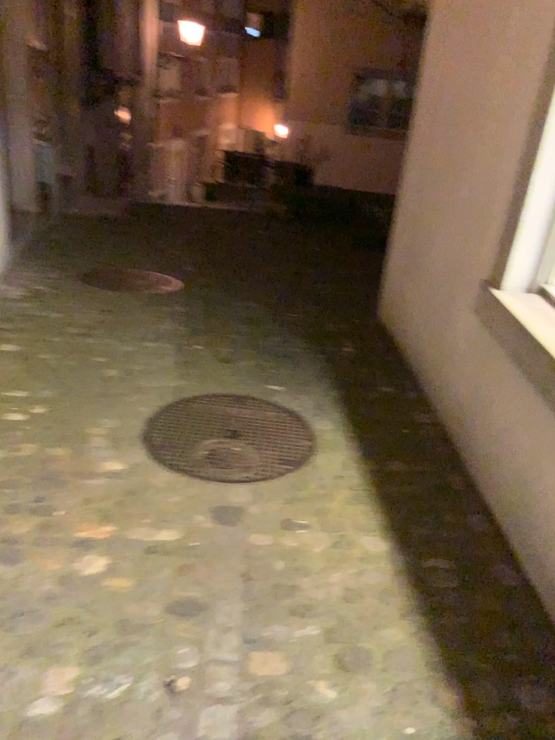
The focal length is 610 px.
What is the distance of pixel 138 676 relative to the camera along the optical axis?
4.65ft

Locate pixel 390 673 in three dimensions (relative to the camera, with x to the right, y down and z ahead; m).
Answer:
(0.28, 0.76, 1.49)

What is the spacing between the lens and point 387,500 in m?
2.18

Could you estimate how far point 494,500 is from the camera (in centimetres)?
198

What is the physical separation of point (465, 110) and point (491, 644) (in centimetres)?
198

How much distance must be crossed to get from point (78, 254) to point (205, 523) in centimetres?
355

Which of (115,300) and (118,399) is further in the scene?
(115,300)

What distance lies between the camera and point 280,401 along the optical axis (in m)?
2.85

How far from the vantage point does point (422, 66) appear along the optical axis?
317cm

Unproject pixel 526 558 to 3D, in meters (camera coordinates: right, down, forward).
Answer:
(0.72, 0.57, 1.77)

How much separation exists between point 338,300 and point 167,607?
3.25 m

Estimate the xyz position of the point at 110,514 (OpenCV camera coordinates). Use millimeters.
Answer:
(-533, 488, 1960)

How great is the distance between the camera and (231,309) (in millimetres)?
4066

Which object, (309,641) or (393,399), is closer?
(309,641)

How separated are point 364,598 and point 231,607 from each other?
14.8 inches

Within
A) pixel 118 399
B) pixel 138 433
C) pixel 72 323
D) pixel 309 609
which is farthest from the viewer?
pixel 72 323

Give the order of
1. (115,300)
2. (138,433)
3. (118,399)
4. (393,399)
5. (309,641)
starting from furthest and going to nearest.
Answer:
(115,300), (393,399), (118,399), (138,433), (309,641)

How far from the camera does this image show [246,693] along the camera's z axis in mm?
1401

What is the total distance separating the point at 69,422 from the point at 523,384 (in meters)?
1.70

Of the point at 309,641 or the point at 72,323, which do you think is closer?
the point at 309,641

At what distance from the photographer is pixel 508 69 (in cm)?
208

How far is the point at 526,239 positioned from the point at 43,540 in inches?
67.4

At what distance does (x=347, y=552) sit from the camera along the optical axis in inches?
74.8
